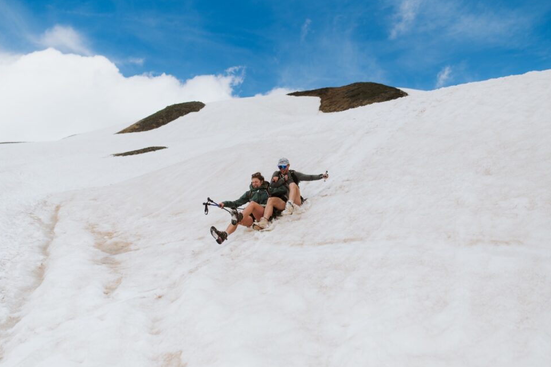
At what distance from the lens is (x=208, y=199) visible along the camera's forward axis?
24.8 ft

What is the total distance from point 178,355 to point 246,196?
4605mm

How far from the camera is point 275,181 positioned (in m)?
8.24

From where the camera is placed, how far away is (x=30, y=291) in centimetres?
657

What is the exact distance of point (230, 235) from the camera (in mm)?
7962

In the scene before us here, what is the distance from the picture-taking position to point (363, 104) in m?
42.3

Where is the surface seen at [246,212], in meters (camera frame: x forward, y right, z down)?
(7.66, -0.65, 0.66)

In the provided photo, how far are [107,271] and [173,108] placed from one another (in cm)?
4531

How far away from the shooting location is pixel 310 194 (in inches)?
360

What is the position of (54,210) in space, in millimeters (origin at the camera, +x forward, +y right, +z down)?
(12456, -8104, 975)

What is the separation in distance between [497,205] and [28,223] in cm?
1218

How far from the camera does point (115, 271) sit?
720 centimetres

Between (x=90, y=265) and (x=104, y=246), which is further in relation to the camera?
(x=104, y=246)

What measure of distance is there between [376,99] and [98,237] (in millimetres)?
39168

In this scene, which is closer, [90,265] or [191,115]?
[90,265]

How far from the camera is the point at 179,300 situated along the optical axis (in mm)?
5173

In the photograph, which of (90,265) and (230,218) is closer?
(90,265)

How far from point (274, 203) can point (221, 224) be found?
235 cm

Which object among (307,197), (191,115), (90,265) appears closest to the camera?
(90,265)

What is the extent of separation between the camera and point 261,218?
7.68m

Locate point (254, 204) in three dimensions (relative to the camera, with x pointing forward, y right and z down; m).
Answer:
(7.70, -0.49, 0.48)

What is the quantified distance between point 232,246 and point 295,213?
5.37ft

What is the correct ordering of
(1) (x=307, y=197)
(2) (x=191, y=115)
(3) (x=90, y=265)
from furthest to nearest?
(2) (x=191, y=115) → (1) (x=307, y=197) → (3) (x=90, y=265)
